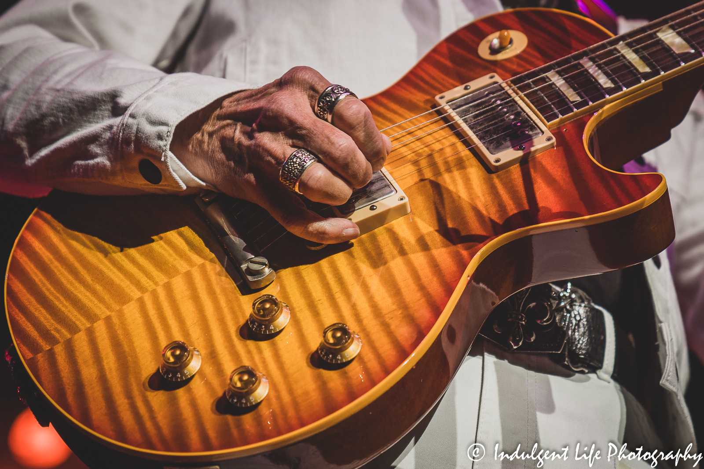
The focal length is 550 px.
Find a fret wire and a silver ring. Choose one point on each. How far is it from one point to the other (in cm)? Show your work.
Fret wire: pixel (607, 71), depth ≈ 41.4 cm
Silver ring: pixel (295, 168), depth ≈ 33.0 cm
Gap in the image plane ≈ 24.3 cm
Depth gap = 41.4 − 33.0 = 8.4 cm
Straight-line distance = √(gap in the image plane² + depth gap²) = √(24.3² + 8.4²) = 25.7 cm
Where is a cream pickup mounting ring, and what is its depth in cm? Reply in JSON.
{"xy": [496, 122], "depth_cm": 39.9}
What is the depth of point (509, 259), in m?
0.360
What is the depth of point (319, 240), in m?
0.338
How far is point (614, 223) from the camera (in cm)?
34.2
